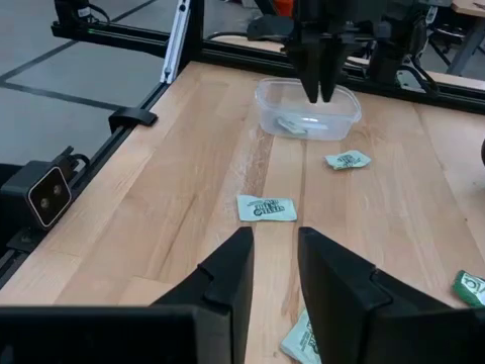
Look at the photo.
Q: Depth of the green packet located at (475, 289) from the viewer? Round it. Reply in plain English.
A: Approximately 29 centimetres.
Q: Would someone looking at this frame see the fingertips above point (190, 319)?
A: Yes.
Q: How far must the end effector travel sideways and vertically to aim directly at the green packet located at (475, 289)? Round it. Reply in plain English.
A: Needs 20 centimetres right and 14 centimetres down to point at the green packet located at (475, 289).
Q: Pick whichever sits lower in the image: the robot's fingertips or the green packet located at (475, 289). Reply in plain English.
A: The green packet located at (475, 289) is lower in the image.
